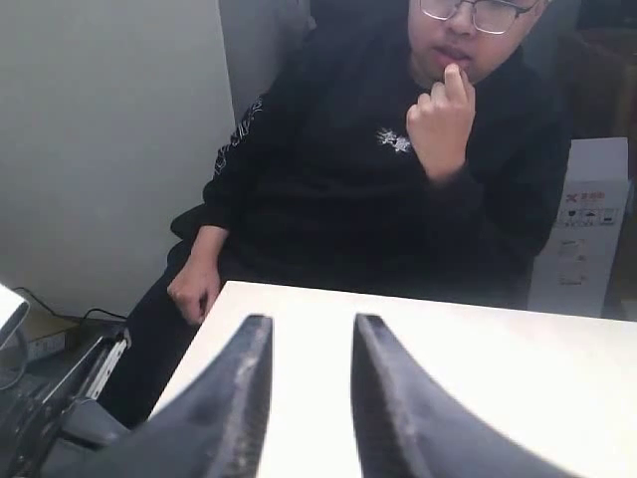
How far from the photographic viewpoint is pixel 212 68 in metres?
1.28

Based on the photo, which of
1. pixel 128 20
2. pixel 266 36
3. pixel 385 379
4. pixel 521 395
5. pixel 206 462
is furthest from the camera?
pixel 266 36

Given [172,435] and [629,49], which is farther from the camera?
[629,49]

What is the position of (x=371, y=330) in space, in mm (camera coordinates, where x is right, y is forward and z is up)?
(12, 107, -24)

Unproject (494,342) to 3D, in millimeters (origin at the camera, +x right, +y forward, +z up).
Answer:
(230, 643, -161)

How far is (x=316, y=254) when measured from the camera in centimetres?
90.9

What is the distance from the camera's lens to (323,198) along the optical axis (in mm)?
884

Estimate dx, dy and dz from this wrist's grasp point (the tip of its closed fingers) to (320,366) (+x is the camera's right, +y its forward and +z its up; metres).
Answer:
(0.005, 0.484, -0.151)

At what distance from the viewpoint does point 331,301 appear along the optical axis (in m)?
0.72

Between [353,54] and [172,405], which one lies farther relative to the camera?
[353,54]

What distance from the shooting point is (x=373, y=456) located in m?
0.09

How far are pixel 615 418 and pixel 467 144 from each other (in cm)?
42.2

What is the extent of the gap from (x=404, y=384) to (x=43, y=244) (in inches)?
71.21

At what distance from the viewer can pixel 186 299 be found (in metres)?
0.90

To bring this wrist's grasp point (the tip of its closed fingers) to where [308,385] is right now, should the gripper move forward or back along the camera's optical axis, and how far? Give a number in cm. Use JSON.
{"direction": "forward", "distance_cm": 45.9}

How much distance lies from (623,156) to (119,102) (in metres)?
1.37

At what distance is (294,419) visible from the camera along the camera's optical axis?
0.54m

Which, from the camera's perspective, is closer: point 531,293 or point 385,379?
point 385,379

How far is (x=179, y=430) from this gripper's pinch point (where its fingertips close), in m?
0.05

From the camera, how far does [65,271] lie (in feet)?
5.54

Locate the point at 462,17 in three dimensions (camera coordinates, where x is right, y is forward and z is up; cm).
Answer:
(19.2, 65.4, 26.6)

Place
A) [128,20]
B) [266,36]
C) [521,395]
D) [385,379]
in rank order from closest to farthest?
[385,379]
[521,395]
[128,20]
[266,36]

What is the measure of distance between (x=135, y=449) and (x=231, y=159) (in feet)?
3.21

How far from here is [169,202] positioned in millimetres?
1495

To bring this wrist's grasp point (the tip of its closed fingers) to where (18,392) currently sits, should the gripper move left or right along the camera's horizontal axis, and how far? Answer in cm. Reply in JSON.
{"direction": "left", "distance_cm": 16.8}

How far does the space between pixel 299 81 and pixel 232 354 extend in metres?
0.86

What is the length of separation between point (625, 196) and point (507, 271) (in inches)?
30.12
